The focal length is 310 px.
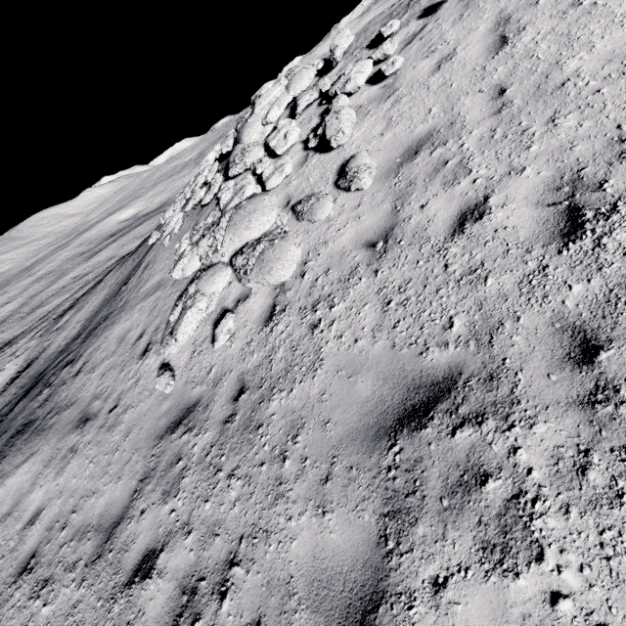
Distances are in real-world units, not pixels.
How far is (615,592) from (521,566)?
45 cm

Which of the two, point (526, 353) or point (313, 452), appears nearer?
point (526, 353)

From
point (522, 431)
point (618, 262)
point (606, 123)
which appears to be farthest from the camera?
point (606, 123)

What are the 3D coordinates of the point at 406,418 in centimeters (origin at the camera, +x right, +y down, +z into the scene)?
(91, 103, 306)

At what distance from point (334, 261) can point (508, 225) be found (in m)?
2.43

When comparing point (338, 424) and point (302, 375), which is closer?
point (338, 424)

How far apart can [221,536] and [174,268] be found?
6.84 metres

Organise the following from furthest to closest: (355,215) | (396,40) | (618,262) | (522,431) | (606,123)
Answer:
1. (396,40)
2. (355,215)
3. (606,123)
4. (618,262)
5. (522,431)

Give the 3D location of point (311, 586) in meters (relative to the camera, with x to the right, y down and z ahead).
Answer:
(-0.01, 2.34, 2.68)

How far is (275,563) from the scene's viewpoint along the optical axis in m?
2.97

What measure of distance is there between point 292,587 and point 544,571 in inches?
78.0

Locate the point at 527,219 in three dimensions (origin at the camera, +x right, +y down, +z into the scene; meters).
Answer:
(2.36, -1.03, 3.45)

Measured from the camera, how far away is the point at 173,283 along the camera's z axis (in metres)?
9.08

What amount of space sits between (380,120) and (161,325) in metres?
6.80

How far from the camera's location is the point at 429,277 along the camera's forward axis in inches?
151

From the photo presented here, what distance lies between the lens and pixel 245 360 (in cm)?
520

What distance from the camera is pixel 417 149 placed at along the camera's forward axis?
520cm

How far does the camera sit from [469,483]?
2.46 meters

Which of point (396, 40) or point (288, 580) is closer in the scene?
point (288, 580)

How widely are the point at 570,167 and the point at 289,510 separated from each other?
476 centimetres

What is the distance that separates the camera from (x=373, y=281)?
4.36 metres

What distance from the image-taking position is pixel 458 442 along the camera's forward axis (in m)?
2.68

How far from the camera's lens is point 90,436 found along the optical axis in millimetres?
6863
